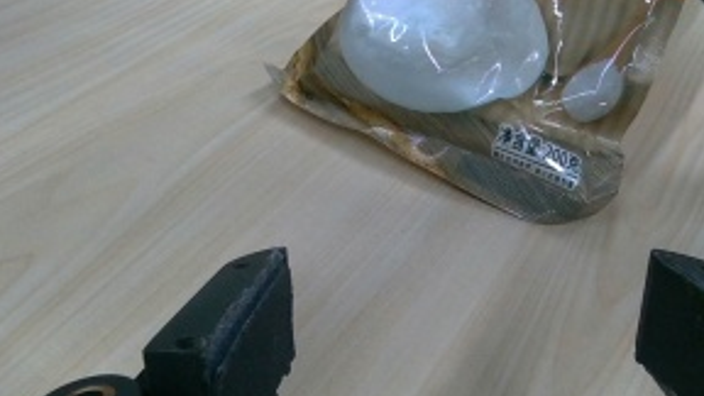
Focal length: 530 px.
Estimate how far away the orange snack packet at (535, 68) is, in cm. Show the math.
True span ≈ 12.4 cm
Edges: (347, 3), (642, 106)
Span in the image = √((642 − 347)² + (106 − 3)²) = 312 px
Depth = focal length × true span / span in the image = 530 × 12.4 / 312 = 21.1 cm
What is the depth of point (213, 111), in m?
0.221
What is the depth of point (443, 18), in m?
0.210
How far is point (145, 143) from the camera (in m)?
0.208
